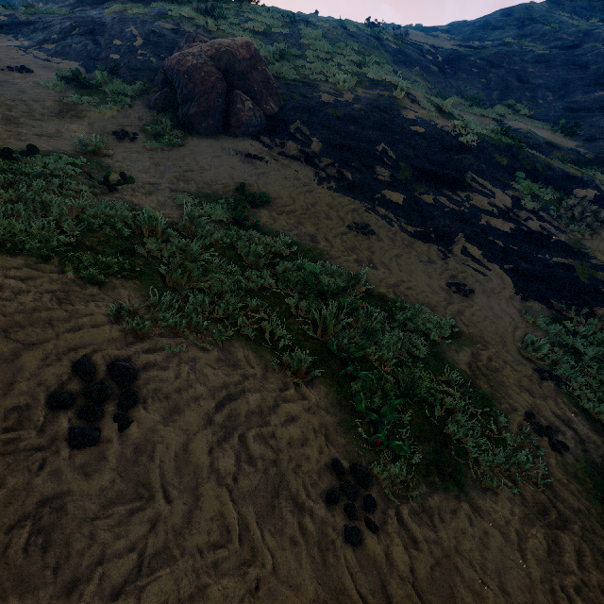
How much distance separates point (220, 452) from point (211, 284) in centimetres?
231

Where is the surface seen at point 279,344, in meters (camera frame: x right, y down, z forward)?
(-0.26, 0.50, 3.54)

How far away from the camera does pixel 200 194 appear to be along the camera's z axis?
22.2 ft

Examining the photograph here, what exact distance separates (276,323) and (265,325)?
0.47 feet

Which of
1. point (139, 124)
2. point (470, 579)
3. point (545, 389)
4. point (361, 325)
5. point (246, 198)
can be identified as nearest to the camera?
point (470, 579)

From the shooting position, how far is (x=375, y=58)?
16.8m

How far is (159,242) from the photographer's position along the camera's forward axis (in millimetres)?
4504

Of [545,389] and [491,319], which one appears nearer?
[545,389]

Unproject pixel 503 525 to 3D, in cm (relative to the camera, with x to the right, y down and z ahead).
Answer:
(177, 196, 265)

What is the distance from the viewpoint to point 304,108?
36.2 feet

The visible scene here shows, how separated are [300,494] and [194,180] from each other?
23.5 ft

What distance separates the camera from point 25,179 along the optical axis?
14.8 feet

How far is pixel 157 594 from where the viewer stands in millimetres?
1521

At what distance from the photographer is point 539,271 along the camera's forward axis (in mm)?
7676

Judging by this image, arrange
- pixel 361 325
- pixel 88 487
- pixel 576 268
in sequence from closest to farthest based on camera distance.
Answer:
pixel 88 487 < pixel 361 325 < pixel 576 268

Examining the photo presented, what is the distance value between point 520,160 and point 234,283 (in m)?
11.5

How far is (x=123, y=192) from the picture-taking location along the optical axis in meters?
5.62

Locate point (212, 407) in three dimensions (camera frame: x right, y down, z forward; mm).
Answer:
(-753, 889, 2551)

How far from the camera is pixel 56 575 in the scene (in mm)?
1434

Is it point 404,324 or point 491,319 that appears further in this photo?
point 491,319

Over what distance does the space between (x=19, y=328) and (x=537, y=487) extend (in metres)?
5.03

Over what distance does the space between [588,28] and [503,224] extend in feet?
82.6

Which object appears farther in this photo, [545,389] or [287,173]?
[287,173]
